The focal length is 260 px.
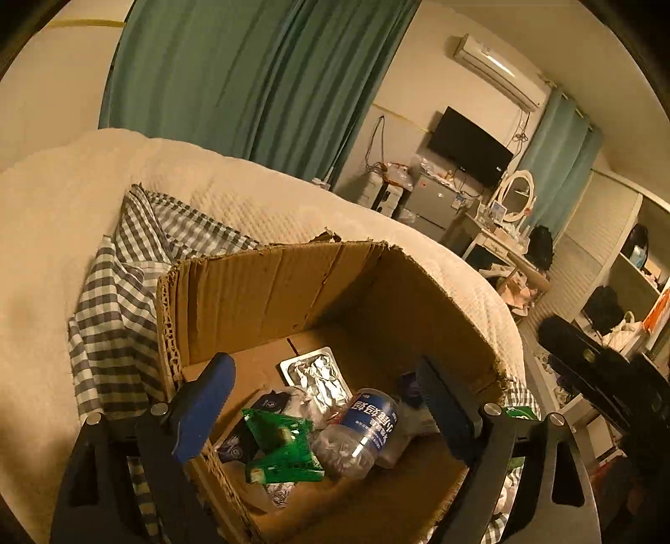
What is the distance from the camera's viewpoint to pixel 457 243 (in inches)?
77.69

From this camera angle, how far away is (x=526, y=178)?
5.386 feet

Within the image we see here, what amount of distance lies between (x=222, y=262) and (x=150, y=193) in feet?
1.138

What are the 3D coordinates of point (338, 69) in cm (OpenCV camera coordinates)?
(11.5, -178.9, 156.6)

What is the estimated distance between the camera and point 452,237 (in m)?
2.048

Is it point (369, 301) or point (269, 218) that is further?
point (269, 218)

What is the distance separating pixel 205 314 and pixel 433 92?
7.530 ft

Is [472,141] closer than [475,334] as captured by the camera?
No

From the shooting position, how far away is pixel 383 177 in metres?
1.684

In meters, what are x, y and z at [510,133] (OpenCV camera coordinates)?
(1.640, -1.356, 1.536)

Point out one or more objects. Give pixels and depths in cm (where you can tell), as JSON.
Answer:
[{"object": "cardboard box", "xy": [268, 293], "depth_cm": 23.5}, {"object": "crushed clear water bottle", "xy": [360, 431]}, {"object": "foil tray", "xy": [318, 373], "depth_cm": 29.9}, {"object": "checked cloth", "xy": [113, 318], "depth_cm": 19.1}, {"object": "green wrapper", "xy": [281, 444]}]

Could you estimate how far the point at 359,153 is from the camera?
193.8cm

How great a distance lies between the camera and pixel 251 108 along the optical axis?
5.545 feet

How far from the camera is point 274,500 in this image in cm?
17.3

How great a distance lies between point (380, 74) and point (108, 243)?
7.286 feet

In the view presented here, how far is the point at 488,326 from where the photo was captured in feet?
1.541

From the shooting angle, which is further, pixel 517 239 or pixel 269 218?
pixel 517 239

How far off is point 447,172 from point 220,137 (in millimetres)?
1833
